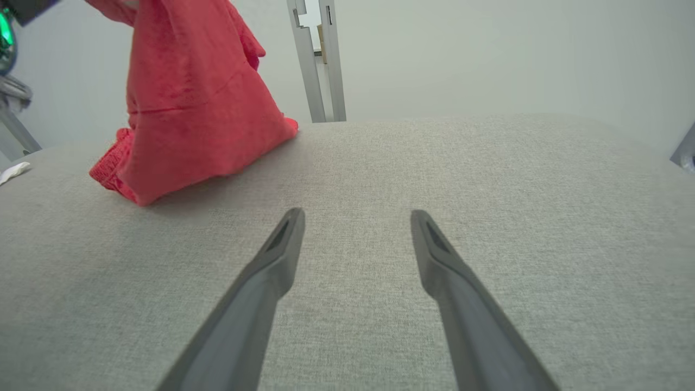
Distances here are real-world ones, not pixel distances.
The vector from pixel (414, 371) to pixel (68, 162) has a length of 54.4 centimeters.
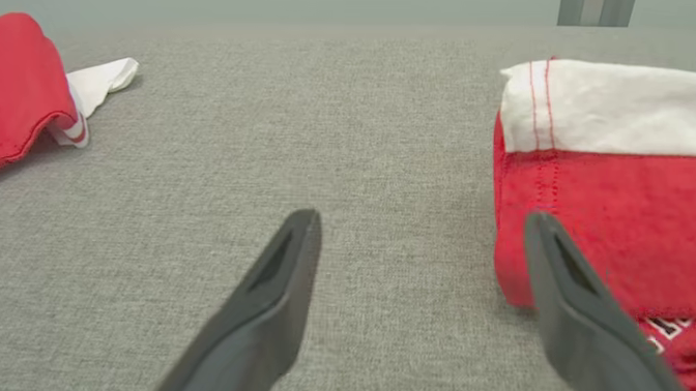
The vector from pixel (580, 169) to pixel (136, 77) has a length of 28.4 centimeters.
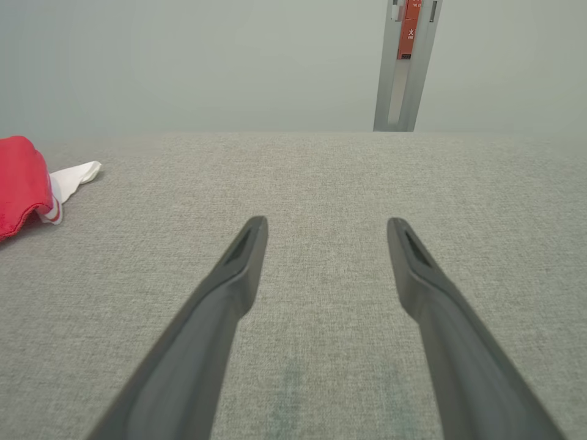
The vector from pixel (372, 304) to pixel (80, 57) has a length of 71.4 centimeters.
